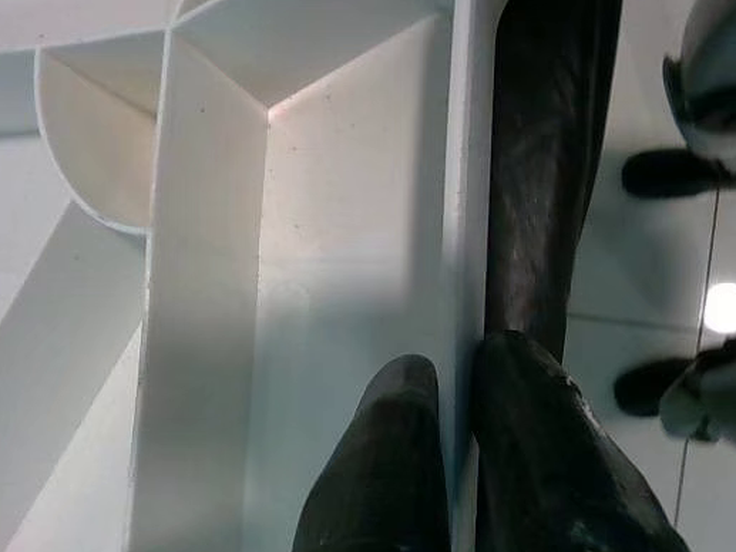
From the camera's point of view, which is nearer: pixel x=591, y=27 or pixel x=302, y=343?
pixel x=591, y=27
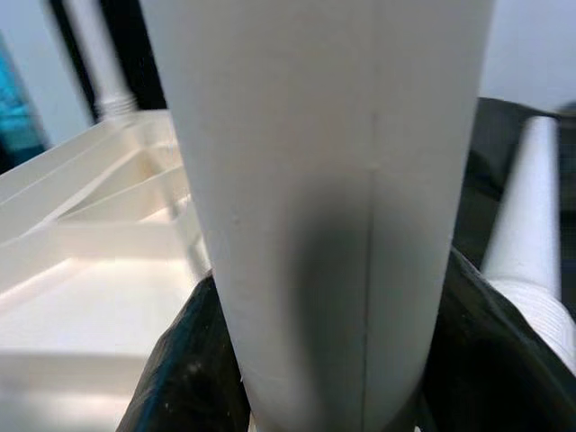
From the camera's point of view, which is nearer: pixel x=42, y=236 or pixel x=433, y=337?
pixel x=433, y=337
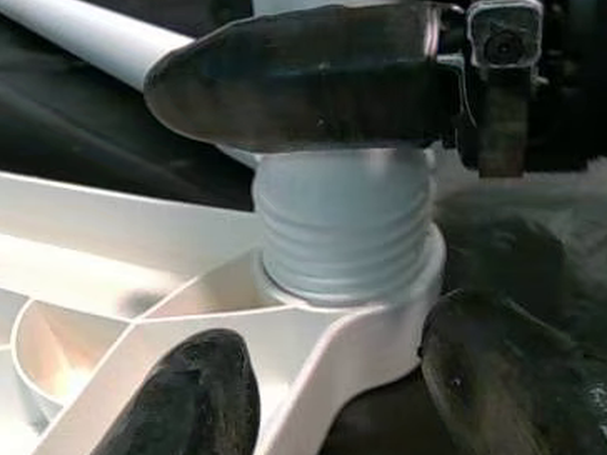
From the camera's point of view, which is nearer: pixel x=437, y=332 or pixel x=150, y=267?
pixel x=437, y=332
